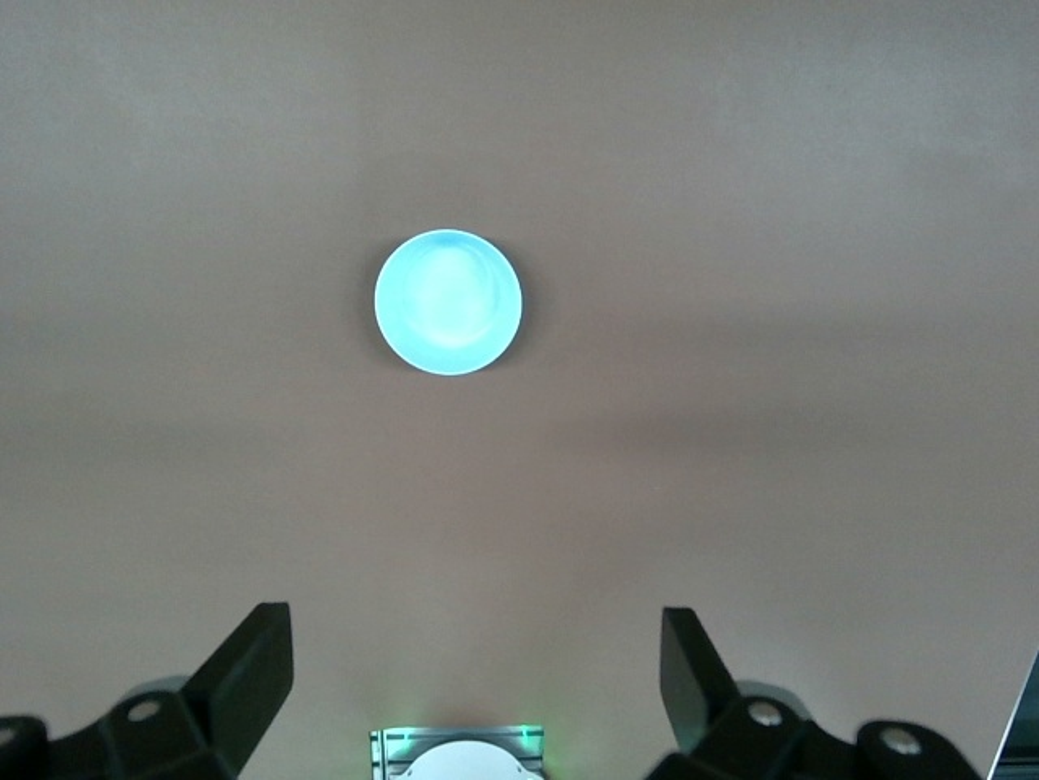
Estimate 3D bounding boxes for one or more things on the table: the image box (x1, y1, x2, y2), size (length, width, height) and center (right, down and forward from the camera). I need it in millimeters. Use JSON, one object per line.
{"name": "light blue bowl", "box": [375, 229, 521, 375], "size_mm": [118, 118, 29], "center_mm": [-61, -77, 541]}

